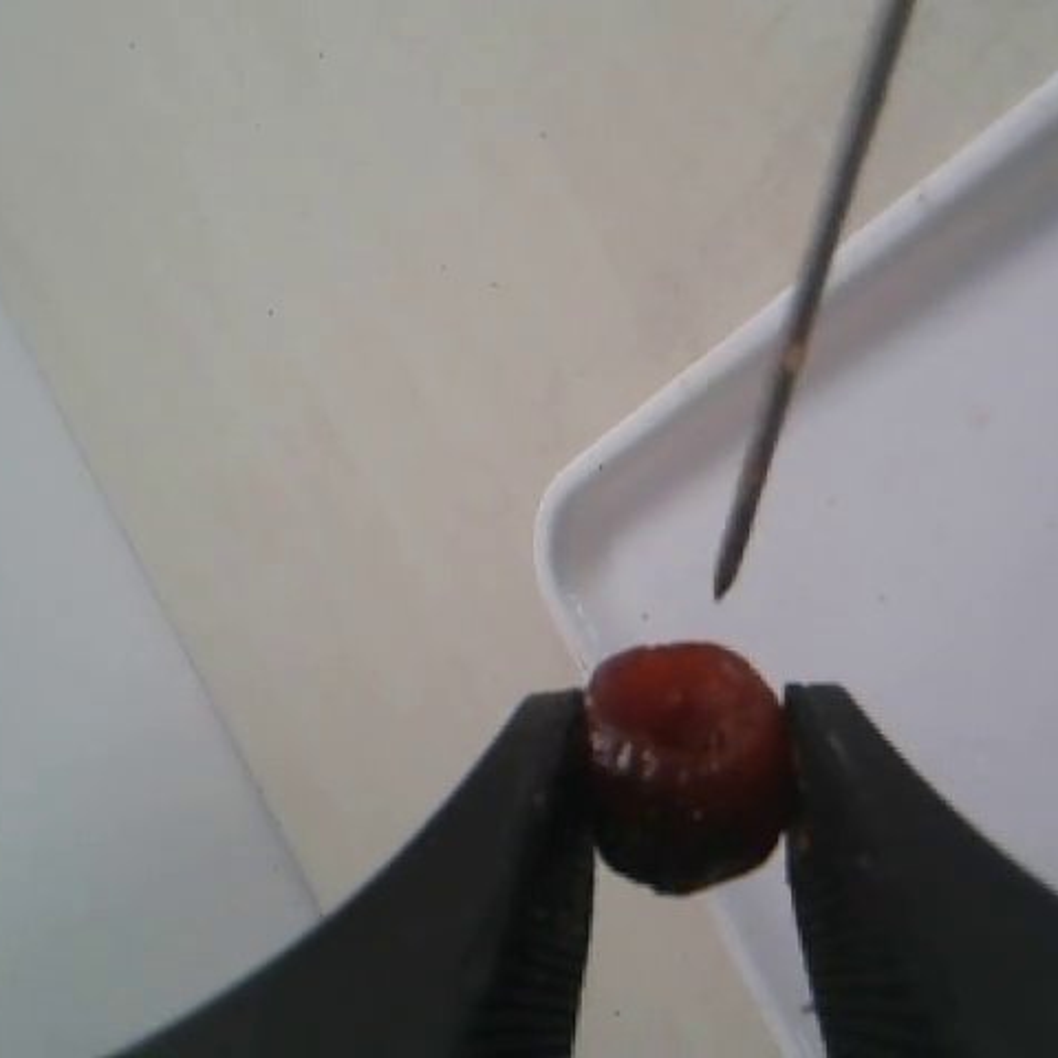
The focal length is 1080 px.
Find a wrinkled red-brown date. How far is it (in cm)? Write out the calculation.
Position in the image: (688, 737)
Opposite edges: (684, 643), (697, 890)
Size in the image = √((697 − 684)² + (890 − 643)²) = 247 px
True size ≈ 2.4 cm
Distance from the camera = focal length × true size ÷ size in the image = 1080 × 2.4 ÷ 247 = 10.5 cm
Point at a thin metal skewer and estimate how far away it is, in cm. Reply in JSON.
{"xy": [840, 181], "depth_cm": 21.6}
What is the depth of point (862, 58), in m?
0.209
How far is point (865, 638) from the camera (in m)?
0.236
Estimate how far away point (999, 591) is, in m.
0.215
